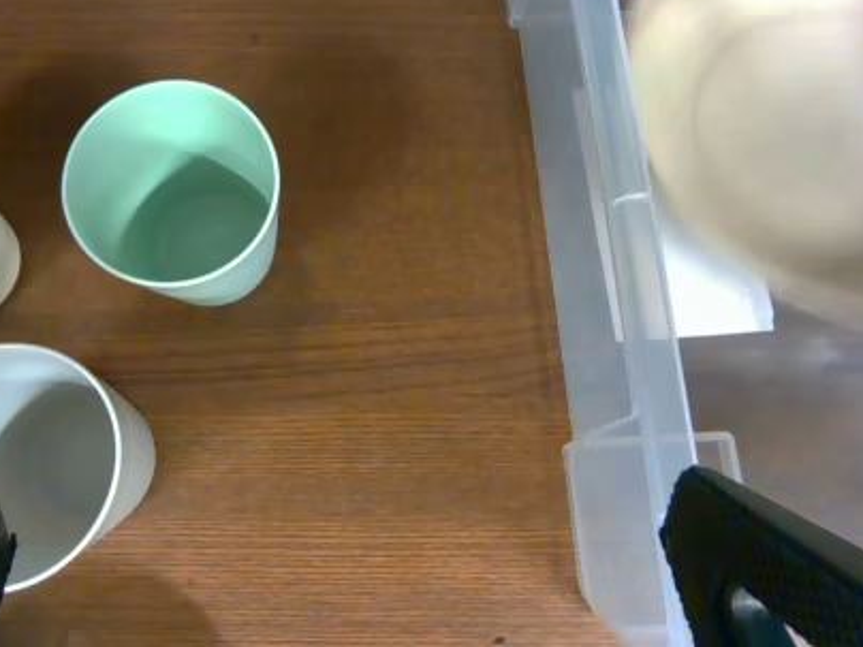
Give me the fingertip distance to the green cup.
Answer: 0.235 metres
